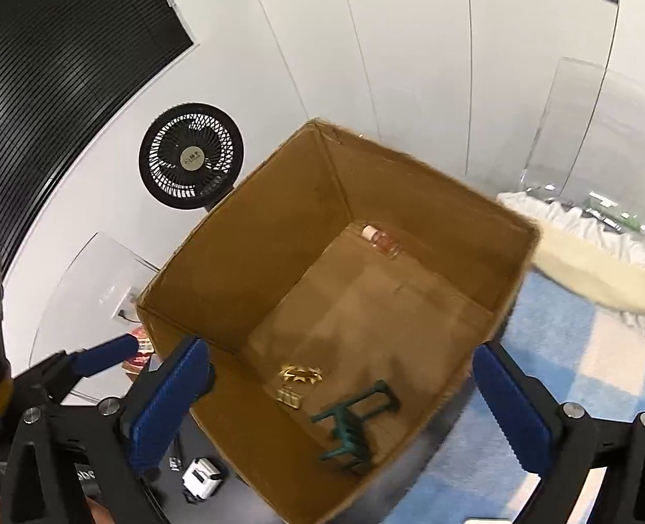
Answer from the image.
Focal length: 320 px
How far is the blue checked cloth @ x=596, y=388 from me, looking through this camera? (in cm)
27.6 cm.

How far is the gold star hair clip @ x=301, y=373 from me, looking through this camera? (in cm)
40.7 cm.

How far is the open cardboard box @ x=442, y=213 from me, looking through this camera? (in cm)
30.2 cm.

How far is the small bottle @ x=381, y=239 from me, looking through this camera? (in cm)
45.4 cm.

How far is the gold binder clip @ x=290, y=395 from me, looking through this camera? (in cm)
39.0 cm.

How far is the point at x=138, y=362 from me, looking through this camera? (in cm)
59.8 cm.

